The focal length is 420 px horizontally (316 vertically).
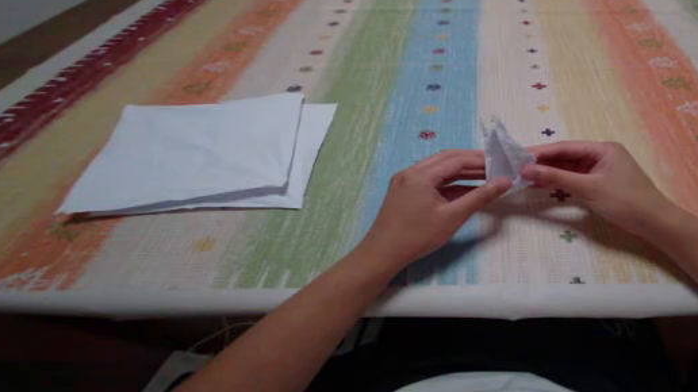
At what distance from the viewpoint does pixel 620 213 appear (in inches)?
11.82

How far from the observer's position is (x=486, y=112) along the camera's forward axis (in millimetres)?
505

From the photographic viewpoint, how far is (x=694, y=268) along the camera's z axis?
0.912 feet

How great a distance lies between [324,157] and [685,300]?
40.8 cm

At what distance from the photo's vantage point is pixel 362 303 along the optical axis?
0.36m

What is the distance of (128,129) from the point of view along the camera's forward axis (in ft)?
1.97

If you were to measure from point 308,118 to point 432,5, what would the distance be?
1.423 ft

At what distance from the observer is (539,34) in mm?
600

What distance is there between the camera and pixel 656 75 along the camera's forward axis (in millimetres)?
476

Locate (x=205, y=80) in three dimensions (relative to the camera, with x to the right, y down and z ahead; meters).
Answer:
(-0.202, -0.229, 0.695)

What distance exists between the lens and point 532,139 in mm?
452

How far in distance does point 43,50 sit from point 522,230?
89.9 centimetres

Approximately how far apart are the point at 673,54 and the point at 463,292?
562 mm

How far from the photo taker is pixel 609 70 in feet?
1.66

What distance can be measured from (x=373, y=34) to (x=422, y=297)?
57.0 centimetres

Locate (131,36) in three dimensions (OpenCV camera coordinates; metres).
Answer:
(-0.360, -0.371, 0.841)

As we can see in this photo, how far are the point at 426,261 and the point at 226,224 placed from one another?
0.21m

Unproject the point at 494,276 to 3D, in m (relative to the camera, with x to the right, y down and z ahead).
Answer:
(0.125, 0.095, 0.366)
